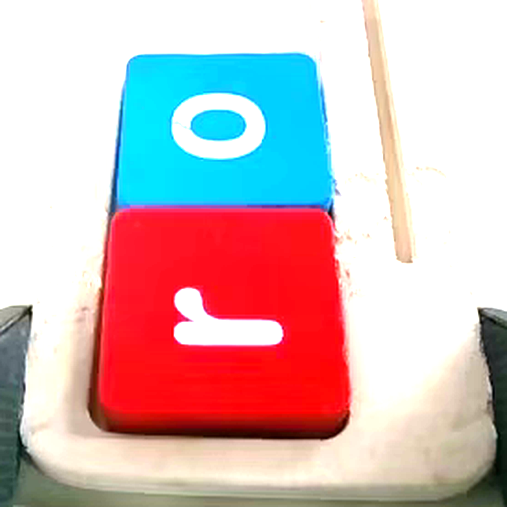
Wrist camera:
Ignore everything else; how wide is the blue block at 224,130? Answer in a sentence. The physical width of the blue block at 224,130 comes out to 3.0 cm.
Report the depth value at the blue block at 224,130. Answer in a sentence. The estimated depth of the blue block at 224,130 from the camera is 10.7 cm.
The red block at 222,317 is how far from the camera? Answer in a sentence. The distance from the camera to the red block at 222,317 comes out to 9.1 cm.
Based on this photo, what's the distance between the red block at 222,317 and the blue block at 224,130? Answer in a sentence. The distance separating the red block at 222,317 and the blue block at 224,130 is roughly 3.1 cm.
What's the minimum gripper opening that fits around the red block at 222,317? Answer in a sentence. A grasp on the red block at 222,317 requires a jaw opening of about 3.0 cm.
